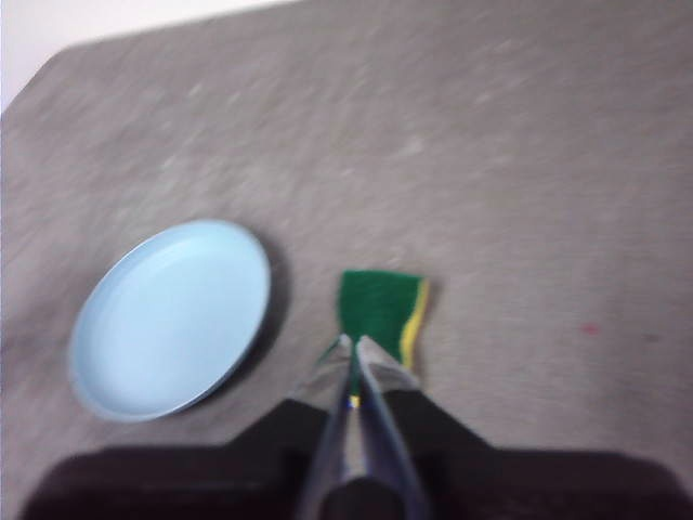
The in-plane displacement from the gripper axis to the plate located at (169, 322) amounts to 17.3 cm left and 14.9 cm down.
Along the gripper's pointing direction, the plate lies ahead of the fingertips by 29.1 cm.
